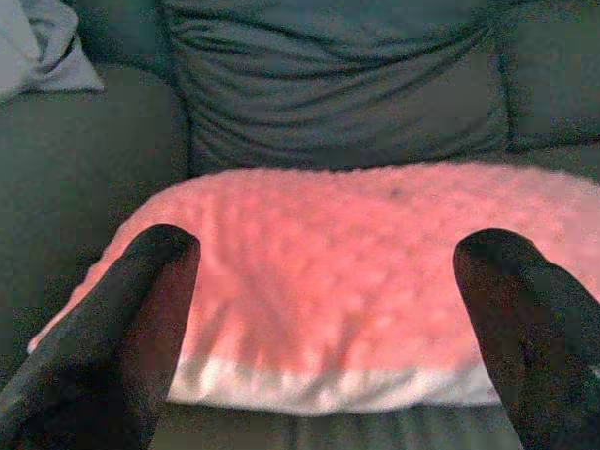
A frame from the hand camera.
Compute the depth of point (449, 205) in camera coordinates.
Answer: It's about 27.5 centimeters away.
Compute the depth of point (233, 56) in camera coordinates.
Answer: It's about 54.5 centimeters away.
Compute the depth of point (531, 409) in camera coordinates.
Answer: It's about 6.9 centimeters away.
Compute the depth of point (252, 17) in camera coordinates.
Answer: It's about 53.0 centimeters away.
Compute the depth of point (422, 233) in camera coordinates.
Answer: It's about 24.9 centimeters away.
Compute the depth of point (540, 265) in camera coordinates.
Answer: It's about 7.7 centimeters away.
